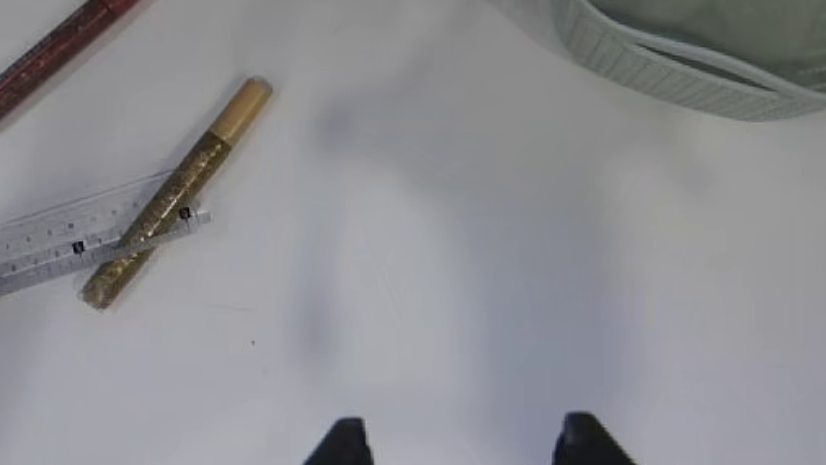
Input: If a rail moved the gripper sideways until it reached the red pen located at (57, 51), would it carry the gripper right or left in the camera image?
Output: left
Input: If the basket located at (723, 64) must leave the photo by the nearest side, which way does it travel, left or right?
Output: right
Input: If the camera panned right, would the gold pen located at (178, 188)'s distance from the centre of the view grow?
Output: yes
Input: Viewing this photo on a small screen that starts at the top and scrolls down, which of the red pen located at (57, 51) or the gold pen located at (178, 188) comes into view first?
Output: the red pen
